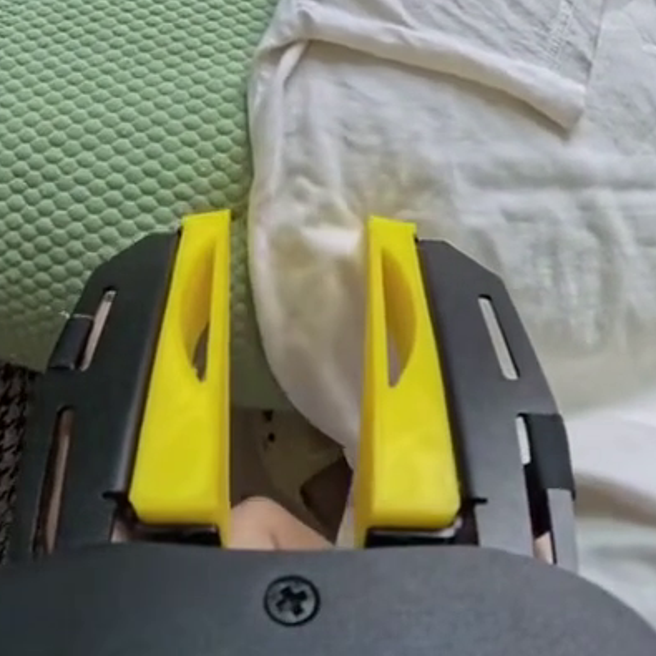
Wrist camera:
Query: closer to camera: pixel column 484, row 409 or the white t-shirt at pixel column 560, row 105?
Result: pixel column 484, row 409
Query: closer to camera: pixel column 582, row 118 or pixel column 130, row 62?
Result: pixel column 130, row 62
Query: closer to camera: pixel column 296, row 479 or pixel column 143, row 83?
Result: pixel column 143, row 83
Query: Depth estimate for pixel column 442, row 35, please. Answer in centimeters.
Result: 19.7
